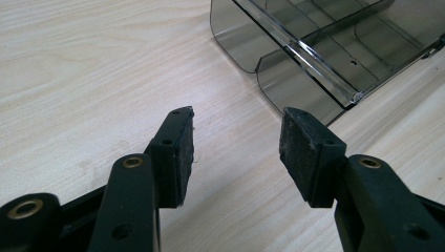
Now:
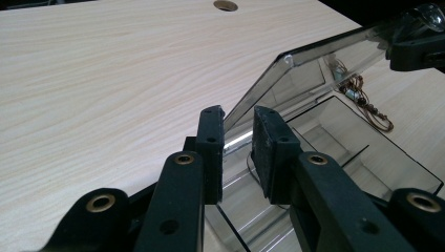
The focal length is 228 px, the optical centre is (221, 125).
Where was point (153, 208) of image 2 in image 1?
on the gripper
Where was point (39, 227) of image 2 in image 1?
[55, 47]
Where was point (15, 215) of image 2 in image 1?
[29, 36]
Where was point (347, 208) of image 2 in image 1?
on the gripper
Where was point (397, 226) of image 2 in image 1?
on the gripper
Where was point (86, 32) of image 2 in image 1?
out of view
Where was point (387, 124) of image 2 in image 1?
out of view
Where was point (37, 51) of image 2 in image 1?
out of view
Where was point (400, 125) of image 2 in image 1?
out of view
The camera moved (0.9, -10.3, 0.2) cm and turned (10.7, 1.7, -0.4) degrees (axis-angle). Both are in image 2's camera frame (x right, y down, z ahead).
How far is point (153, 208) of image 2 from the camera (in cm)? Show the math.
In image 1: it moves with the camera, so can't triangulate
Depth ≈ 5.4 cm
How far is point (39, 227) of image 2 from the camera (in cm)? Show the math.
In image 1: (55, 47)
Lens distortion: small
Corrected for the turn = (55, 47) rotated by (-10.7, -1.7, 0.4) degrees = (53, 90)
Disparity in y = 90 - 227 = -137 px
Pixels from centre = 90 - 125 = -35 px
Depth = (focal length × move down - pixels from centre × move ahead) / disparity = (228 × (-10.3) - (-35) × 0.2) / (-137) = (-2348.4 - (-7)) / (-137) = -2341.4 / (-137) = 17.1 cm
